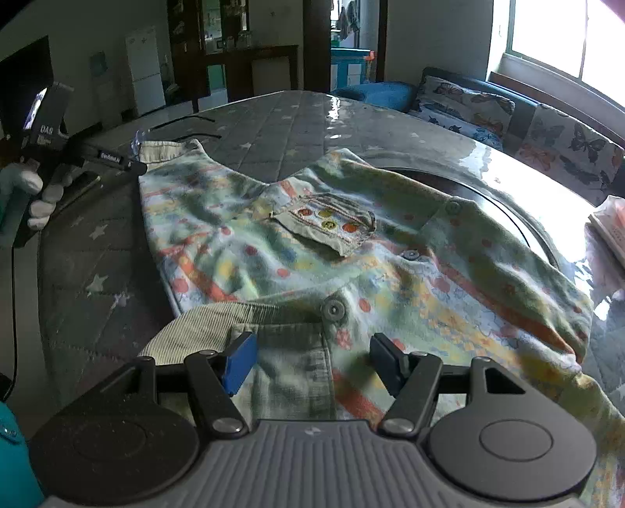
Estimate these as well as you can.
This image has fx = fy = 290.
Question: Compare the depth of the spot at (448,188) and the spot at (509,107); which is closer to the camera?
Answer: spot at (448,188)

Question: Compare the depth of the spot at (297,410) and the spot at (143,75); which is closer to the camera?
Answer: spot at (297,410)

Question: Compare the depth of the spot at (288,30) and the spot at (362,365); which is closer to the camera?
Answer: spot at (362,365)

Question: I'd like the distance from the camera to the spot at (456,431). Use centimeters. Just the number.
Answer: 5.1

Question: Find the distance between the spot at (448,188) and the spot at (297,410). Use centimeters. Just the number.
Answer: 29.8

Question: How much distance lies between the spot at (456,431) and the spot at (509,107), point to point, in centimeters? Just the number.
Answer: 183.2

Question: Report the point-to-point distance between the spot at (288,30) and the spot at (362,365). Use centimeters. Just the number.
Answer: 294.0

